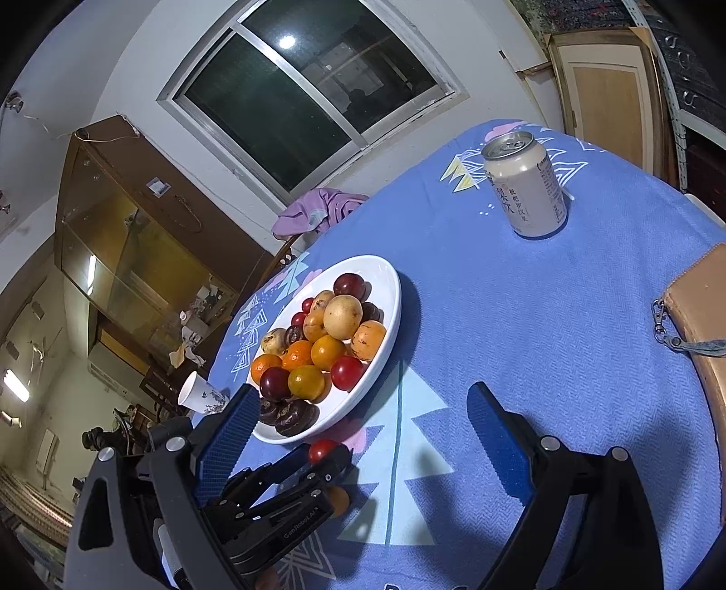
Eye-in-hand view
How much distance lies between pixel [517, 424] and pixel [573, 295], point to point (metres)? 0.149m.
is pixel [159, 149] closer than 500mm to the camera No.
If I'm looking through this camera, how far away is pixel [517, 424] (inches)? 3.1in.
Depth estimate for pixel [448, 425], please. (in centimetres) 18.5cm.
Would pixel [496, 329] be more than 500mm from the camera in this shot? No.
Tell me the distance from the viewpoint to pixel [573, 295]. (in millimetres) 170mm.
